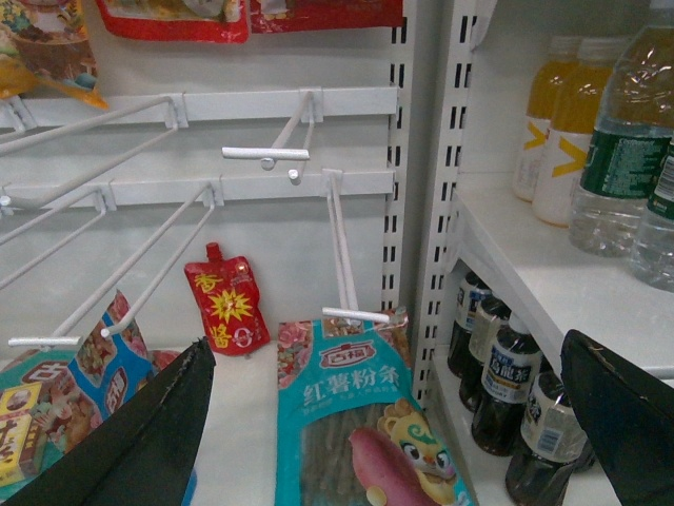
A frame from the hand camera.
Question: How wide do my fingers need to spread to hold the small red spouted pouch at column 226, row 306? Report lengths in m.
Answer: 0.090 m.

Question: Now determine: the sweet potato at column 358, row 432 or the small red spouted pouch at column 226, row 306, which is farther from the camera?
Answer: The small red spouted pouch.

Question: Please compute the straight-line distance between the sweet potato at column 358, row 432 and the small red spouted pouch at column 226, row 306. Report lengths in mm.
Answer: 266 mm.

